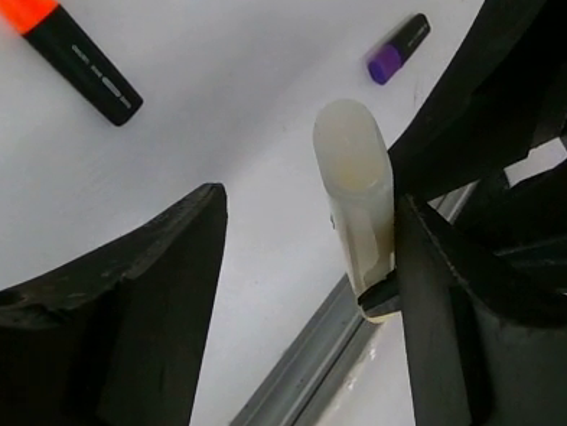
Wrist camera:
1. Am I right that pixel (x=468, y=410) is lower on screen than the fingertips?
yes
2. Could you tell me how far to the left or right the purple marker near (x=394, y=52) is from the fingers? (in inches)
right by 2.5 in
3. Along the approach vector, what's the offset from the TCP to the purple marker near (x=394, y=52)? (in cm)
31.4 cm
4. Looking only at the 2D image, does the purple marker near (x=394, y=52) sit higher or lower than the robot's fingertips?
higher
